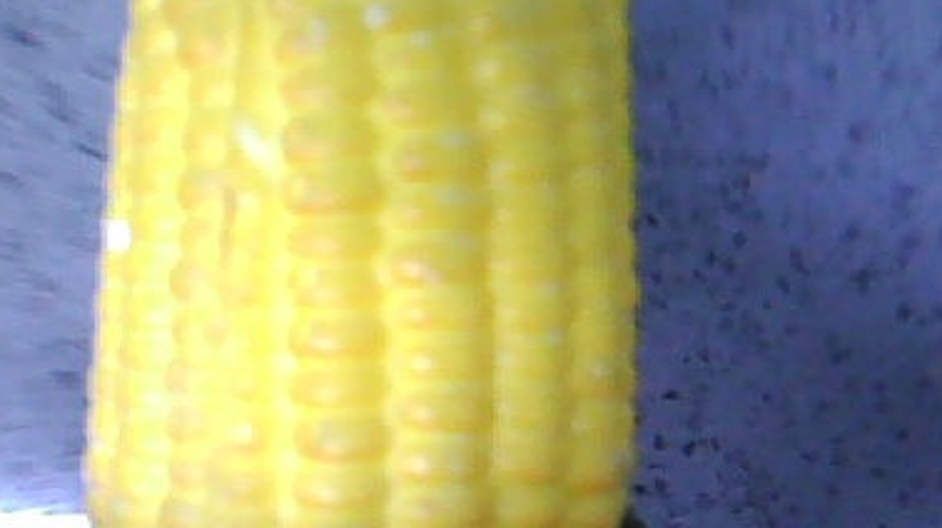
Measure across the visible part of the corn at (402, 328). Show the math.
Actual span ≈ 4.5 cm
Endpoints: (100, 328), (631, 328)
Span in pixels = 631 - 100 = 531 px
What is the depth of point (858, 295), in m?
0.203
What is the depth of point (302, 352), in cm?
9.3
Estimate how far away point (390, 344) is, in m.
0.093
